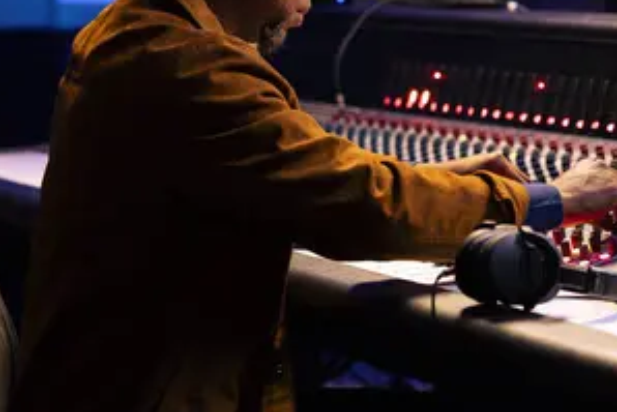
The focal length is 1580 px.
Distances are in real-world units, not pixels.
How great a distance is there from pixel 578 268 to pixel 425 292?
0.63ft

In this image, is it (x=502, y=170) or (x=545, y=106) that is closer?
(x=502, y=170)

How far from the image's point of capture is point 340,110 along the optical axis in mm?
2939

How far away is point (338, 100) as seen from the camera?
9.80 ft

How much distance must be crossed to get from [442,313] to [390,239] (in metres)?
0.11

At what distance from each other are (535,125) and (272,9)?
68 cm

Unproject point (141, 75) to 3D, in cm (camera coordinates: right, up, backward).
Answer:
(-19, 15, -183)

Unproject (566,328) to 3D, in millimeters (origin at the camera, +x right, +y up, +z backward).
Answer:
(270, -128, -1646)

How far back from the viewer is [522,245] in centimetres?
172

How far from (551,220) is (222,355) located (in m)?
0.43

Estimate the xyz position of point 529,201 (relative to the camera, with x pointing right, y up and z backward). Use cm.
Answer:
(27, 0, -191)

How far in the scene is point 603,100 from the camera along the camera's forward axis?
2484 mm

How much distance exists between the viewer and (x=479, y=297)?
174 centimetres

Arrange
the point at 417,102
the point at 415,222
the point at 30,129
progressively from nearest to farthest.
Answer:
the point at 415,222, the point at 417,102, the point at 30,129

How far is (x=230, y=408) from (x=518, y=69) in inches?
38.8

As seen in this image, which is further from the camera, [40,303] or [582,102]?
[582,102]

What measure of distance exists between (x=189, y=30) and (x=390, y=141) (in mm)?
877

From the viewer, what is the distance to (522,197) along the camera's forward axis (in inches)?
75.2

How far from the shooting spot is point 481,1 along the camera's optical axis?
3.03 m

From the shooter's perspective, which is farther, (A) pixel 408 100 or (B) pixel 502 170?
(A) pixel 408 100

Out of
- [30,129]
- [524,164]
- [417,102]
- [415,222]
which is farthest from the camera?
[30,129]

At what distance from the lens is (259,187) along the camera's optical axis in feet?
5.86

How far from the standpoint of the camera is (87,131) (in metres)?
1.88
